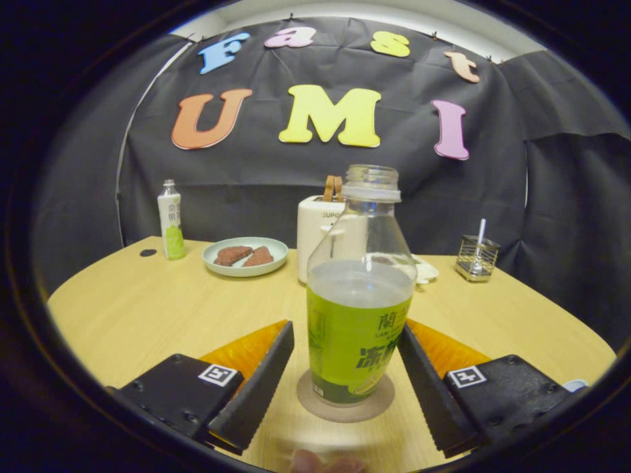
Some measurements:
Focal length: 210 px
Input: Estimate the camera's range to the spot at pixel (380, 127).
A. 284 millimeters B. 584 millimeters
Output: B
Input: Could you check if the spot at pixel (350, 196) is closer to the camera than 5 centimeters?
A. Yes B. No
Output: B
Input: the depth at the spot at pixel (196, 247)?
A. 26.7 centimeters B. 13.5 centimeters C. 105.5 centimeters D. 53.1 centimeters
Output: D
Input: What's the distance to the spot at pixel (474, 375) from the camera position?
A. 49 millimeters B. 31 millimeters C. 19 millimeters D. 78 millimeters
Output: A
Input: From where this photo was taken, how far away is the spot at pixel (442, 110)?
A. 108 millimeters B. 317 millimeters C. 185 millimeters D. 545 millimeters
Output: D
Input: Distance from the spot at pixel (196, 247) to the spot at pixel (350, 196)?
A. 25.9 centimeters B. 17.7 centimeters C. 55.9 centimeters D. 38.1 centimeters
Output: C
